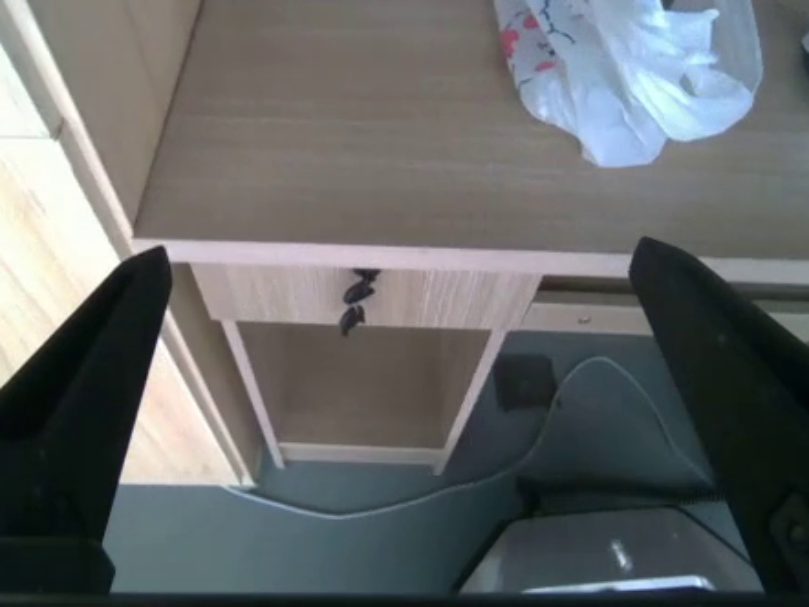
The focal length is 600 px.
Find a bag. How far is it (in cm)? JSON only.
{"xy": [637, 74], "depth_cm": 40.9}
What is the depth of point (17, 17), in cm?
28.6
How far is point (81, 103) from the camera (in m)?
0.34
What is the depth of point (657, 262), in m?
0.12
